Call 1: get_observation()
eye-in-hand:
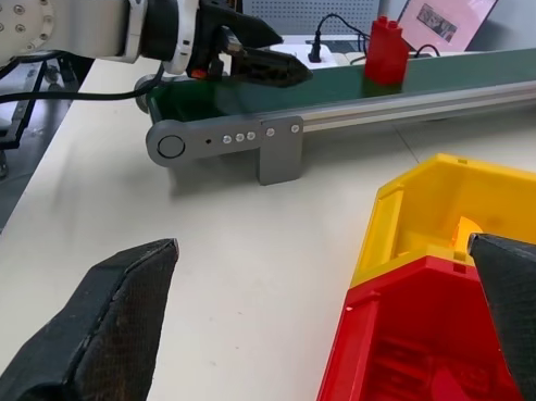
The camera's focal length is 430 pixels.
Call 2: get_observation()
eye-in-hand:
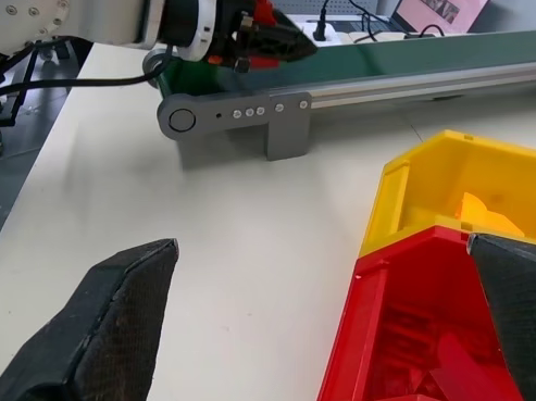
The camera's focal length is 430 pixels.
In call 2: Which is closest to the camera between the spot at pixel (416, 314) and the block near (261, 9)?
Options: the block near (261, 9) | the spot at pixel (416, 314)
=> the spot at pixel (416, 314)
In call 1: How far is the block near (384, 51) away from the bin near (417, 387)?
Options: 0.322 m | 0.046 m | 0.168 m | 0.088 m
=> 0.322 m
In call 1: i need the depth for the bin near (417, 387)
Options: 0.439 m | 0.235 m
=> 0.235 m
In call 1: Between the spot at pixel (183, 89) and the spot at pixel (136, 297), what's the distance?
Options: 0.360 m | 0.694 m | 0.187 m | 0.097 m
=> 0.360 m
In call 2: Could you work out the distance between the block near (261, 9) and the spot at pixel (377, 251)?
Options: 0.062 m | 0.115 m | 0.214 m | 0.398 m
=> 0.214 m
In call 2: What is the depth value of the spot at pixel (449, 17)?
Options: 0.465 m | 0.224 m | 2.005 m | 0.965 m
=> 0.965 m
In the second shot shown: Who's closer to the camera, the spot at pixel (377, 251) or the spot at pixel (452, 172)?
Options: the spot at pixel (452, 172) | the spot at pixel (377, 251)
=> the spot at pixel (377, 251)
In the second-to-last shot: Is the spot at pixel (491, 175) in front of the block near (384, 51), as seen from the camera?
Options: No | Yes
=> Yes
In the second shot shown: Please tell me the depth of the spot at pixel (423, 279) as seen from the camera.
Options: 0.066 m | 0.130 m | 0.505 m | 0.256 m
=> 0.256 m
